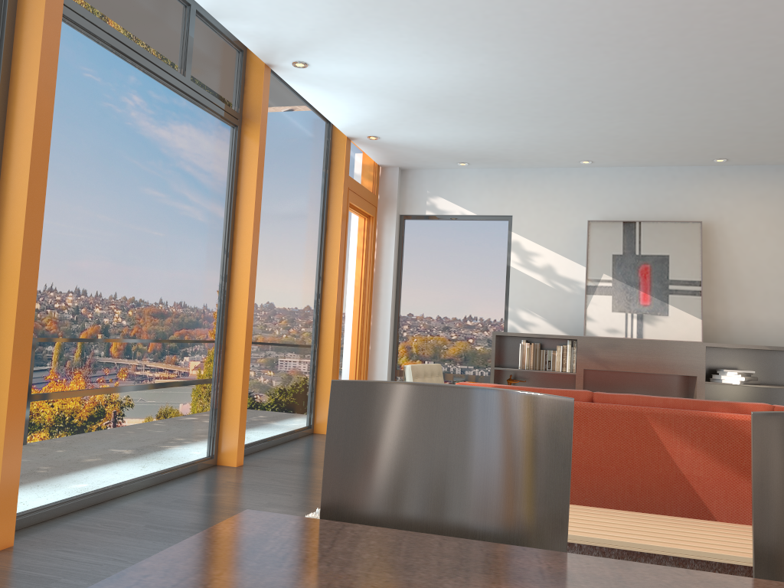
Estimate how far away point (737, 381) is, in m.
6.903
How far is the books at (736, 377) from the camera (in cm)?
692.5
